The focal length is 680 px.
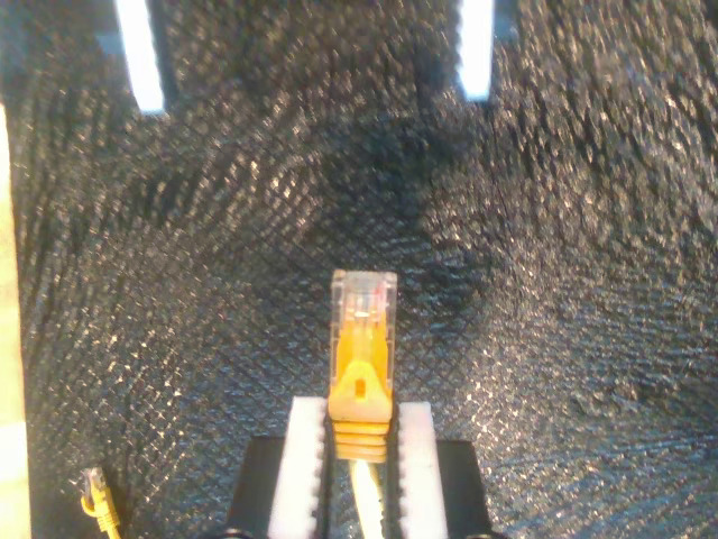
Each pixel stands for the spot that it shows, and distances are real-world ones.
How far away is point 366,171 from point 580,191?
124mm

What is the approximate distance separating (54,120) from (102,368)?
14.8 centimetres

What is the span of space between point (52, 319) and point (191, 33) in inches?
7.32

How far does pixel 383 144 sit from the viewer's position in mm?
395

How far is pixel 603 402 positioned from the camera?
400 mm

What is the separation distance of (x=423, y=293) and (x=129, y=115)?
0.657 ft

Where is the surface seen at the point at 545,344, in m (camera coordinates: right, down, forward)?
(0.104, 0.045, 0.399)

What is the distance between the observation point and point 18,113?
0.401m

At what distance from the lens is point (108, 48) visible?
0.399 m

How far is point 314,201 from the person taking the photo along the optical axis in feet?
1.305

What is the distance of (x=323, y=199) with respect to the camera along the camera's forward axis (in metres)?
0.398

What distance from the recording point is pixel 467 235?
1.304 ft

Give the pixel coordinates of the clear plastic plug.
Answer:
[364, 303]

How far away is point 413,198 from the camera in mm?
397

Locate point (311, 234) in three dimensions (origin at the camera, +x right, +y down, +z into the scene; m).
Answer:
(-0.033, -0.019, 0.398)
